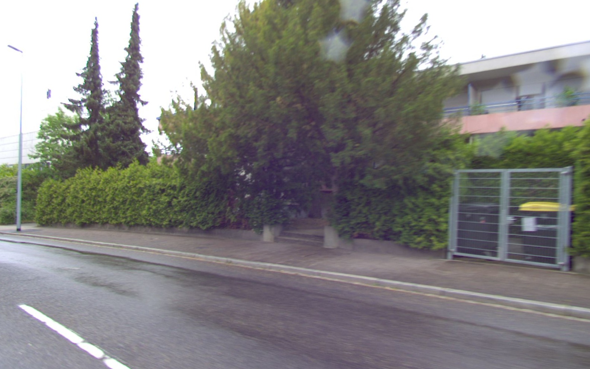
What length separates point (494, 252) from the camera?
8.77 m

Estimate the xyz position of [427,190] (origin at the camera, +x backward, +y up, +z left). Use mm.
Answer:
(-9336, -159, -3287)

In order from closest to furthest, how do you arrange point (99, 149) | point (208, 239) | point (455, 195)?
point (455, 195), point (208, 239), point (99, 149)

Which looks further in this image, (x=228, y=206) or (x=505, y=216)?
(x=228, y=206)

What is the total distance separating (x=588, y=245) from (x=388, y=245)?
164 inches

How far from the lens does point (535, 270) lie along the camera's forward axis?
25.4 feet

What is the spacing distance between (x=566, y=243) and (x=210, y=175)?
1081cm

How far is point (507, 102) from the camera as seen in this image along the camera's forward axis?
59.1 feet

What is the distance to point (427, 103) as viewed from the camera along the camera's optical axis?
7.49 metres

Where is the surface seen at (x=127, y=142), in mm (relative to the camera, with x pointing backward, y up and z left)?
(-24117, 2714, 11059)

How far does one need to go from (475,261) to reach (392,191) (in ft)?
8.36

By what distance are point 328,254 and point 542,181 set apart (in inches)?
221

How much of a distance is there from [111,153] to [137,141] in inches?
73.6

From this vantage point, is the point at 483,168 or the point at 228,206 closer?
the point at 483,168

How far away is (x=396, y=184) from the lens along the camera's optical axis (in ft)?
32.0

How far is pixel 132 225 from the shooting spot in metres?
17.7

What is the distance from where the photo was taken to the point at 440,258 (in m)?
9.02

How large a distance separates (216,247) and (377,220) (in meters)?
5.16

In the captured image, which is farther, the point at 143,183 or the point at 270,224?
the point at 143,183

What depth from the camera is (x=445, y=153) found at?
9358 mm

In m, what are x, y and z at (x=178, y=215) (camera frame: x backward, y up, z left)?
(-15.59, -1.30, 4.96)

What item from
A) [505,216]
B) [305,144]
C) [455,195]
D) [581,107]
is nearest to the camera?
[455,195]

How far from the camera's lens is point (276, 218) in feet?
41.2
